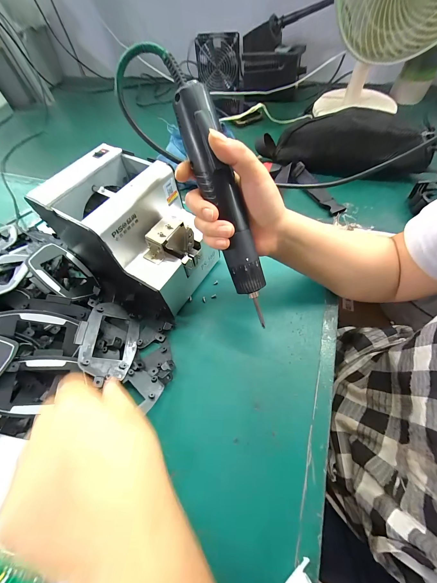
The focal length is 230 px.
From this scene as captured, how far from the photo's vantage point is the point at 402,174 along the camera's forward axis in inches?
17.38

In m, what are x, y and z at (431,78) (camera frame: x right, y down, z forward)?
(0.519, -0.520, 0.559)

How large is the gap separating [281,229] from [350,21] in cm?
47.5

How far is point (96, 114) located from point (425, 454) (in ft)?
3.875

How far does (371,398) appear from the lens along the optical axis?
0.335 m

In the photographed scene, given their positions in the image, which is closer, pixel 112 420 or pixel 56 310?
pixel 112 420

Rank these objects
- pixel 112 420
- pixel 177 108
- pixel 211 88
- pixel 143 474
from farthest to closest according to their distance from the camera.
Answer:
pixel 211 88 > pixel 177 108 > pixel 112 420 > pixel 143 474

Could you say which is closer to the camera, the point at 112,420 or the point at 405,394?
the point at 112,420

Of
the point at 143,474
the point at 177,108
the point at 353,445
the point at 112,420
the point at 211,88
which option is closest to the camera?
the point at 143,474

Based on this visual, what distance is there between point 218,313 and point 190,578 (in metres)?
0.241

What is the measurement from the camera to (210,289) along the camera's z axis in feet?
1.148

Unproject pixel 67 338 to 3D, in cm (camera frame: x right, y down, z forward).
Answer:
(-18.4, 5.7, 28.0)

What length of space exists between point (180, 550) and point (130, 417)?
3.15 inches

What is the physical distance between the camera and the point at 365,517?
27.0 centimetres

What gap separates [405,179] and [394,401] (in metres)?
0.407

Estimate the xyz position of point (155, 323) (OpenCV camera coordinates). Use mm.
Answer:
(-87, 45, 318)

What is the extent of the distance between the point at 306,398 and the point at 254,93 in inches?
30.40

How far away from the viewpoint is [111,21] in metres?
0.691

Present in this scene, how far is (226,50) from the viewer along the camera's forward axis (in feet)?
2.083

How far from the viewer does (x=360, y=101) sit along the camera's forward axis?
1.854ft

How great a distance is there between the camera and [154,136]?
2.730 ft

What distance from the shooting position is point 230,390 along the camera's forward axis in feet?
0.902

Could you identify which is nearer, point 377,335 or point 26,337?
point 26,337
